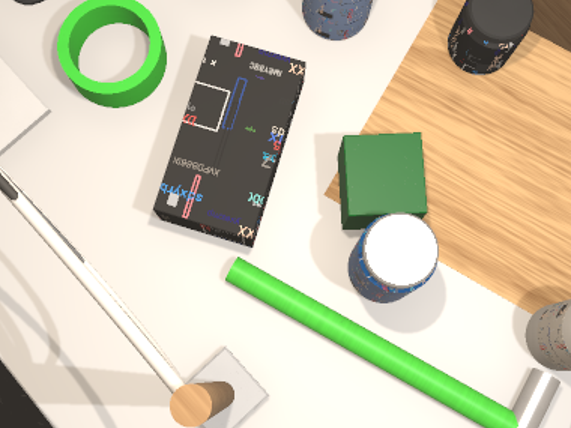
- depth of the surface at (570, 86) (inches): 37.0
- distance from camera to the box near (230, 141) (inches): 34.0
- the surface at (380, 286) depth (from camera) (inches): 30.9
